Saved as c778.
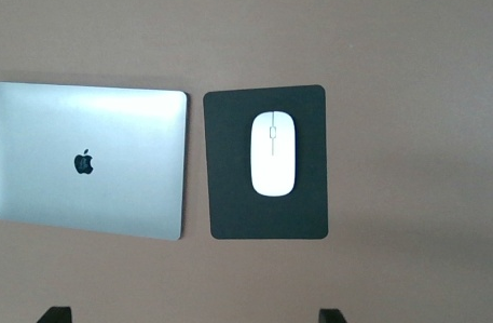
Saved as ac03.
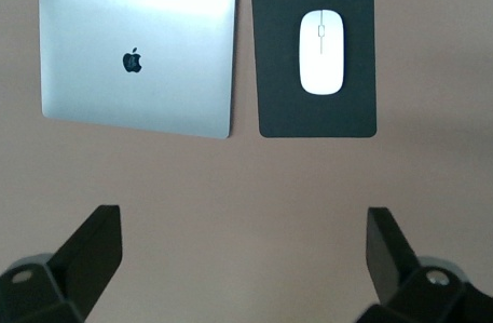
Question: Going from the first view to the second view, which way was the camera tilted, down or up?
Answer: down

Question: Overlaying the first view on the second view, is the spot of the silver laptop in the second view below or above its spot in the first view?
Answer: above

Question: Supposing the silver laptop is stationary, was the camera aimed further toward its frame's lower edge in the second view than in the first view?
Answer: yes

